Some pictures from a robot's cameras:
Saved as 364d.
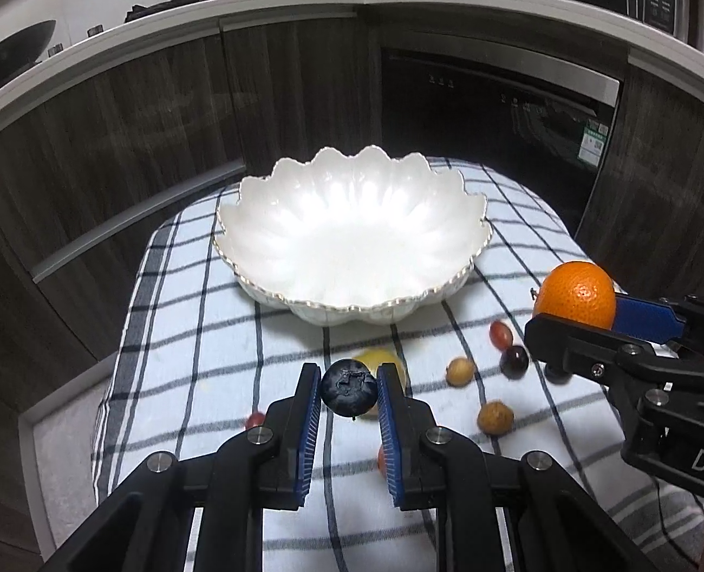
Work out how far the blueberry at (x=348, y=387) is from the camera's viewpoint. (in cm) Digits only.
12
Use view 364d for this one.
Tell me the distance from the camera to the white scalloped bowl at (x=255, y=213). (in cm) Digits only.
38
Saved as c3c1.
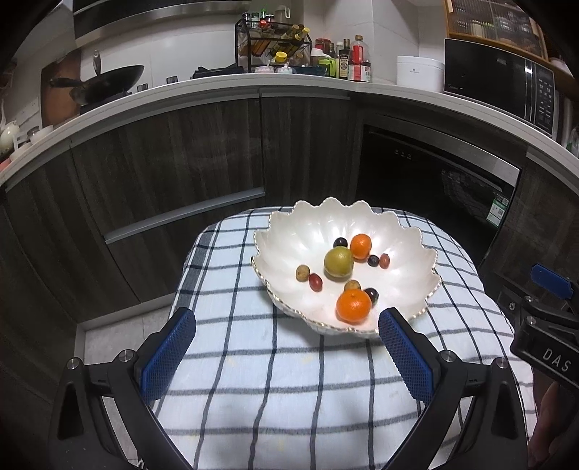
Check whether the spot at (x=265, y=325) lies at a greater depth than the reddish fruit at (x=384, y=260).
no
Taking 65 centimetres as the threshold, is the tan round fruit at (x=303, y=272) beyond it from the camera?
no
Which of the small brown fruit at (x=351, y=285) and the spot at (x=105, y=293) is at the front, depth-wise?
small brown fruit at (x=351, y=285)
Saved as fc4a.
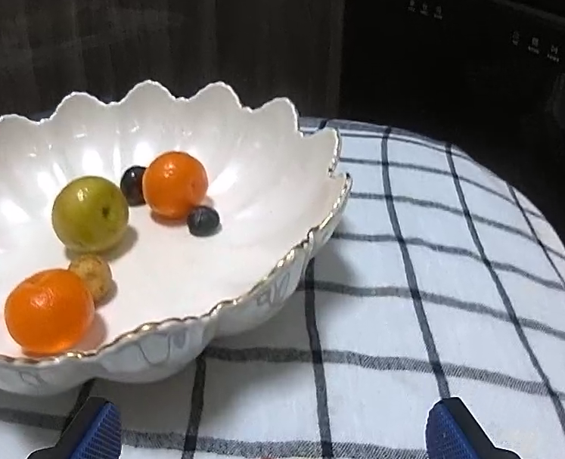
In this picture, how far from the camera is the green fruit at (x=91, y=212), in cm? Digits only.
26
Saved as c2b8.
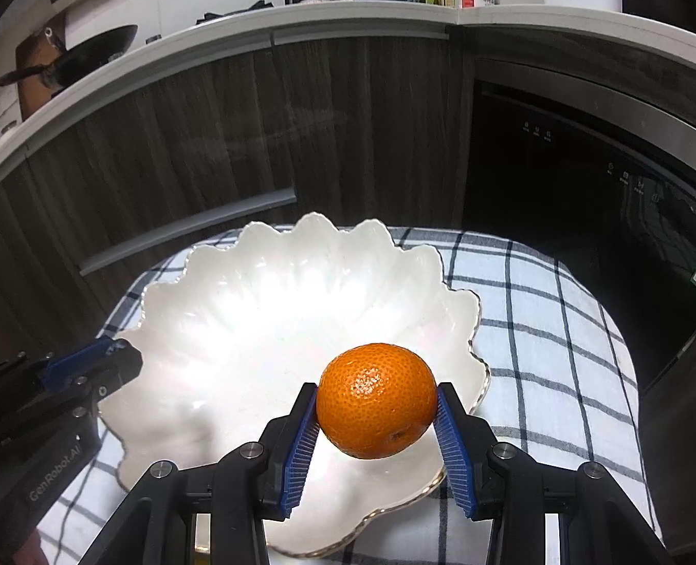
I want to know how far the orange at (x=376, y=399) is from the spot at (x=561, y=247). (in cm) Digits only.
54
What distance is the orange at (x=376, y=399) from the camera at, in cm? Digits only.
9
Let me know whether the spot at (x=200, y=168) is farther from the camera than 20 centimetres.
yes
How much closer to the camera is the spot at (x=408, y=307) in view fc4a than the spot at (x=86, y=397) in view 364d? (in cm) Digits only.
48
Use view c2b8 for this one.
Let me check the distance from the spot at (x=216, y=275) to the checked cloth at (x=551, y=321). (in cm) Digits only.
33
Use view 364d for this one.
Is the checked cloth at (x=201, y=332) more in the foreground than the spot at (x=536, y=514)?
no
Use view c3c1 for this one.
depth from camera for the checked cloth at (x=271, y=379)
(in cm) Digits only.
23
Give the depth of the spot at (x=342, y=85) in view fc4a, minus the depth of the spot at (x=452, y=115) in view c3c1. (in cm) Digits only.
43
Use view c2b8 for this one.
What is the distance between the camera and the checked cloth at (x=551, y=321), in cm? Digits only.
26
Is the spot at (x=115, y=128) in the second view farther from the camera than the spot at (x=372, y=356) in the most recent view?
yes
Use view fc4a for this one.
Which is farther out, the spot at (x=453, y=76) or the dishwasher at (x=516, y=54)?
spot at (x=453, y=76)
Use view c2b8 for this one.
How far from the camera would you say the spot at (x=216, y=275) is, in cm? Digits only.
30
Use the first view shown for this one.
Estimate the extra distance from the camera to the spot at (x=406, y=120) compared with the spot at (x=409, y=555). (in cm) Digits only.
64
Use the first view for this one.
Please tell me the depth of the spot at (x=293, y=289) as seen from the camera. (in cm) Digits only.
33
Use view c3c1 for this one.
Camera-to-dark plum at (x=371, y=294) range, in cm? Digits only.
29
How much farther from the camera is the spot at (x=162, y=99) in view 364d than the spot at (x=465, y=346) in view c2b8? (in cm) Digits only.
33
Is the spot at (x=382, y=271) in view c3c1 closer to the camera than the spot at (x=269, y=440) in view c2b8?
no
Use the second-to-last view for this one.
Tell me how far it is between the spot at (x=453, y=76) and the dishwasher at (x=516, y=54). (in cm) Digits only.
12
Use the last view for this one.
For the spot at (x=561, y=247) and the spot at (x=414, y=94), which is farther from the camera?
spot at (x=414, y=94)
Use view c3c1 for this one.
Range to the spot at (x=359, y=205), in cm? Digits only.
42
